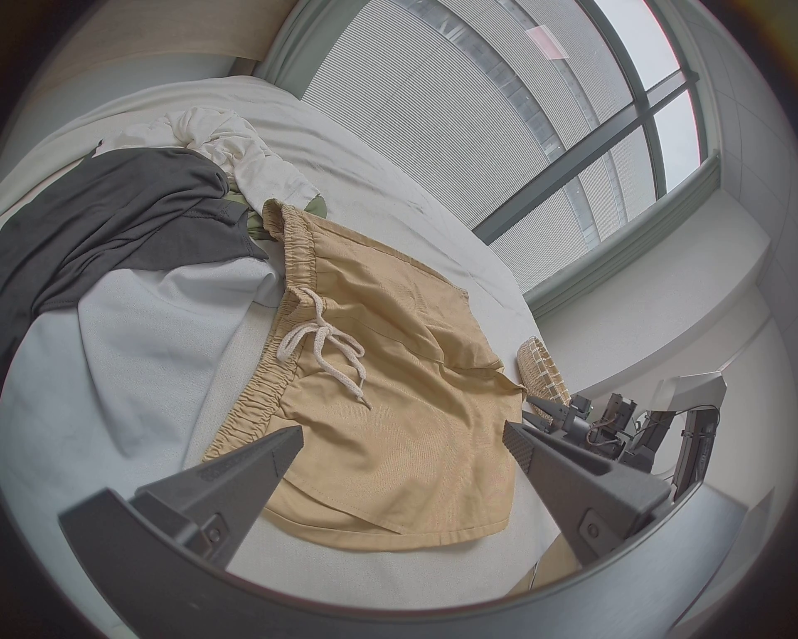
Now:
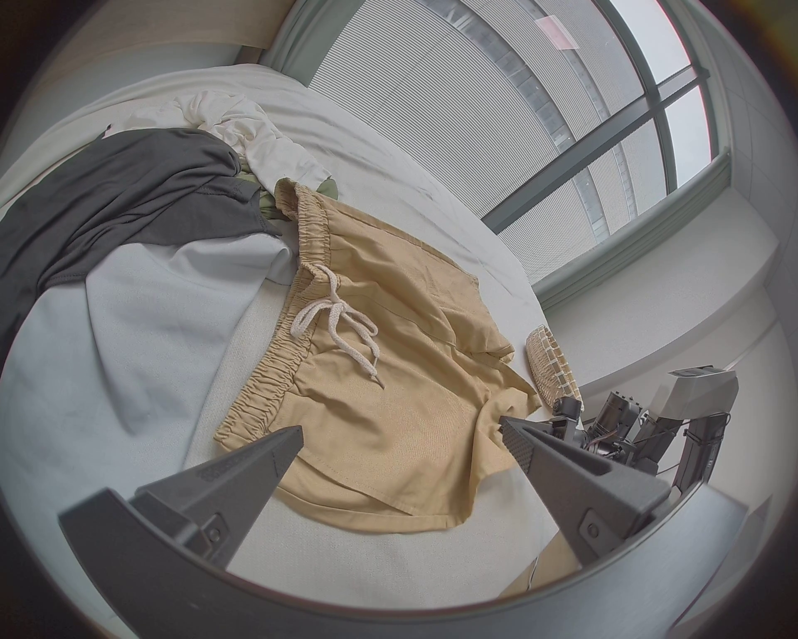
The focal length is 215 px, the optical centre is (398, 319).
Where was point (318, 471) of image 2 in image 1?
[303, 493]
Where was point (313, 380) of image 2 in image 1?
[298, 403]
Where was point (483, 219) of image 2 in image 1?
[474, 230]
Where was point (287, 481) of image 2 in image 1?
[275, 501]
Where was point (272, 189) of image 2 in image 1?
[260, 209]
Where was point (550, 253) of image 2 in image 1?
[541, 262]
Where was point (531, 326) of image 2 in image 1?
[522, 337]
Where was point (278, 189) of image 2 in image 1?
[266, 209]
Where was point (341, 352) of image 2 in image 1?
[327, 375]
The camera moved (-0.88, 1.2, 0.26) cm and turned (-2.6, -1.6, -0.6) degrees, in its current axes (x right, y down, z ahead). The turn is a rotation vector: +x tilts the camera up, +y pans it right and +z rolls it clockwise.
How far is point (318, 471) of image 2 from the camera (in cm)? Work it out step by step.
Match in image 1: (303, 493)
Lens distortion: too large to triangulate
Depth by eye ≈ 13.0 cm
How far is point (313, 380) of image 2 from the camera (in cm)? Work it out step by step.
Match in image 1: (298, 403)
Lens distortion: too large to triangulate
Depth by eye ≈ 16.5 cm
